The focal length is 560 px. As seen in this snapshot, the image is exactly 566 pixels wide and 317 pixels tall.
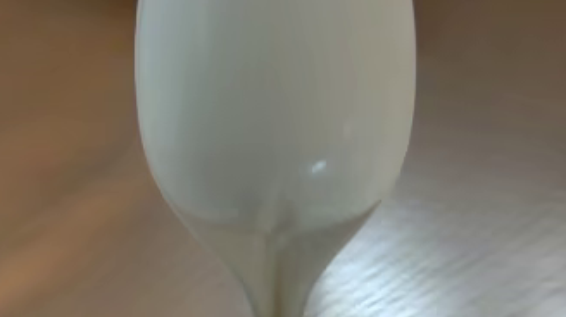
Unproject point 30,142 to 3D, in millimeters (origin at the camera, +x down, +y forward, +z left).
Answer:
(-5, 159, 73)

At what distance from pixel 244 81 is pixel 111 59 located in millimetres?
58

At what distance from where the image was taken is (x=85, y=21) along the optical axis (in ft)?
0.479

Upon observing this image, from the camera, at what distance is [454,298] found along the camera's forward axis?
0.524 ft

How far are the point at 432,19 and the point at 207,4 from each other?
6.0 cm

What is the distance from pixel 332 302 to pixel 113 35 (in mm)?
97

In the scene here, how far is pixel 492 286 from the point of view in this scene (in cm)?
15.7

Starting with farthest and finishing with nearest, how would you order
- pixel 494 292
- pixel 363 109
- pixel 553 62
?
pixel 494 292, pixel 553 62, pixel 363 109

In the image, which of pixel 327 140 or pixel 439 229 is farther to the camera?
pixel 439 229

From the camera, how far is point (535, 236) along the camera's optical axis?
15.1 centimetres

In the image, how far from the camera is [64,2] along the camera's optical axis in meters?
0.145

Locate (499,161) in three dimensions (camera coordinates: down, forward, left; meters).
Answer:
(0.001, 0.146, -0.056)

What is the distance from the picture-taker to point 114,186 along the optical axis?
0.527 ft

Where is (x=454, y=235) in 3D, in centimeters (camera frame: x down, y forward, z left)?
(2.1, 15.3, -4.7)

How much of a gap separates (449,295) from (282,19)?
9.7 cm

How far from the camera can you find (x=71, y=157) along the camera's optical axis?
15.9cm

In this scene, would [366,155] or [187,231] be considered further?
[187,231]

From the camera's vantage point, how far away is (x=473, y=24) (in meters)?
0.136

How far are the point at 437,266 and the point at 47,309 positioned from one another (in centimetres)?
12.3

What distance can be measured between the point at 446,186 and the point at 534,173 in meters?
0.022

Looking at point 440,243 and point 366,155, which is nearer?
point 366,155

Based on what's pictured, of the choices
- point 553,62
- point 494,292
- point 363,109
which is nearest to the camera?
point 363,109

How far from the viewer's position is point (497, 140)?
144mm
